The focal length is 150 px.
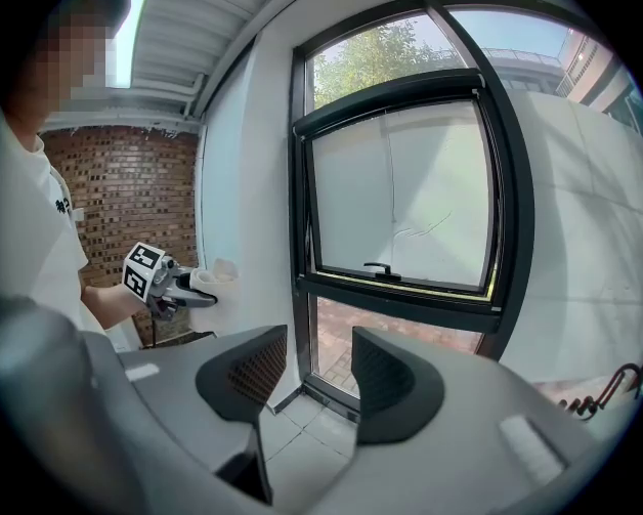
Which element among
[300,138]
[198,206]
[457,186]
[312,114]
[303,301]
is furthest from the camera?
[198,206]

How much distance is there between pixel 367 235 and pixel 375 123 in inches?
19.21

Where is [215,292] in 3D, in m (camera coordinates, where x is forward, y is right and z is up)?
(0.253, -0.198, -0.066)

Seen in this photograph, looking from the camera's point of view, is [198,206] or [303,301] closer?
[303,301]

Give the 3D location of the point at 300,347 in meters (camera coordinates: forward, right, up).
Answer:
(0.867, -0.128, -0.553)

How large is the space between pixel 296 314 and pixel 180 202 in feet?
4.956

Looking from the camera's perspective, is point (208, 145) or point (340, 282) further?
point (208, 145)

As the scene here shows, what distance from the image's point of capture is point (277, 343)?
0.286 ft

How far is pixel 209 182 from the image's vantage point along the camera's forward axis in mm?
838

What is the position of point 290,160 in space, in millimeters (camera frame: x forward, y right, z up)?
(668, -153, 474)

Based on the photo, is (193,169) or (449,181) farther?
(193,169)

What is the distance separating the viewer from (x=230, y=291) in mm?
271

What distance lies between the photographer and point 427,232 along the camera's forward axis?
19.81 inches

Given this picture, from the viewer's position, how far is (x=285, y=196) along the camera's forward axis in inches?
27.84

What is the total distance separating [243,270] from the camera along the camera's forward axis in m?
0.612

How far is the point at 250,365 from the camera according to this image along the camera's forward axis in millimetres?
64

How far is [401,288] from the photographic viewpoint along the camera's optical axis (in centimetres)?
55.2

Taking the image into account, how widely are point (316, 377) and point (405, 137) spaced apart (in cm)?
141.8

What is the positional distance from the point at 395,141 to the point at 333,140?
29.4 centimetres

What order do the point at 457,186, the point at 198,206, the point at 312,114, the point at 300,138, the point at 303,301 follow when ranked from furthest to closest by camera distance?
the point at 198,206, the point at 303,301, the point at 300,138, the point at 312,114, the point at 457,186

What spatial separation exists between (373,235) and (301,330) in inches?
25.93

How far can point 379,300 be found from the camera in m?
0.534

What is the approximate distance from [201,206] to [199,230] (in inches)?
8.53
